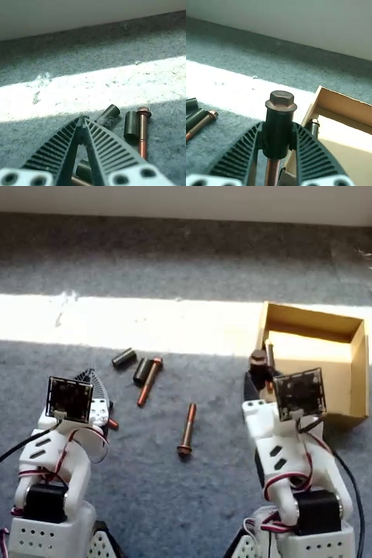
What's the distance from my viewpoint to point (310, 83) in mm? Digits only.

370

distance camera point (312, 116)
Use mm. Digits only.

308

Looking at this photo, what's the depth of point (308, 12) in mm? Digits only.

417

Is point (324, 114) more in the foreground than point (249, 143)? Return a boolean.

False

